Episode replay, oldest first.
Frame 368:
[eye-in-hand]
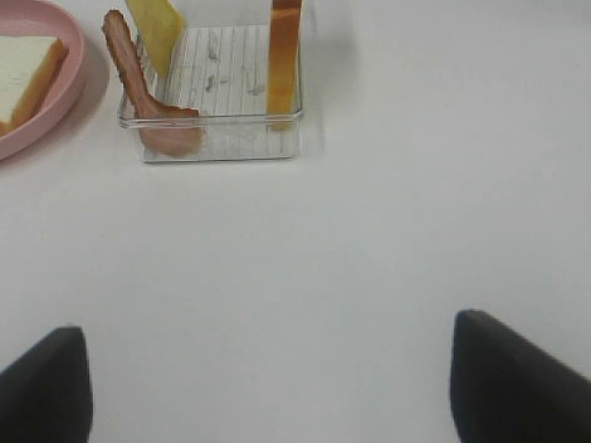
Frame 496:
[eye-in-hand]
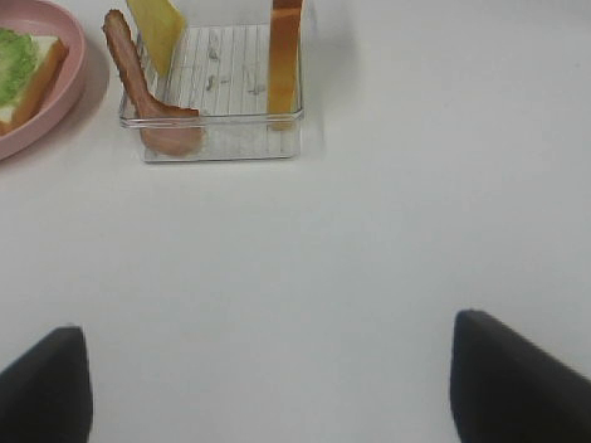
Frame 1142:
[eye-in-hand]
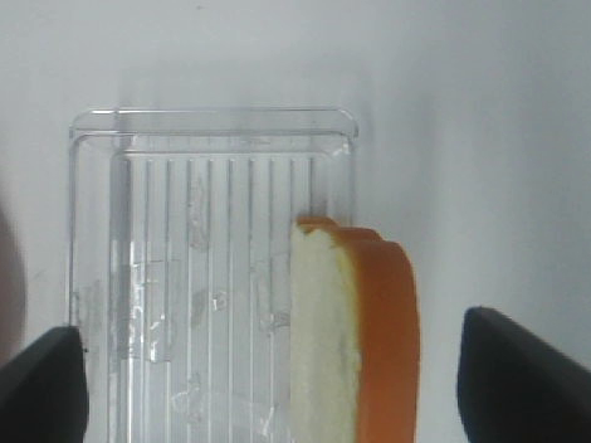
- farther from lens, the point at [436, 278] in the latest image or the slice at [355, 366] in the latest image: point at [436, 278] in the latest image
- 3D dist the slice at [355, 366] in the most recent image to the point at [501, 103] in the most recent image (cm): 19.8
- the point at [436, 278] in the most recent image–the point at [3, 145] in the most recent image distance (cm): 24.4
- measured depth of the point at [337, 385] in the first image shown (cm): 36.5
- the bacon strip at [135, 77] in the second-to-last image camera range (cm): 44.6
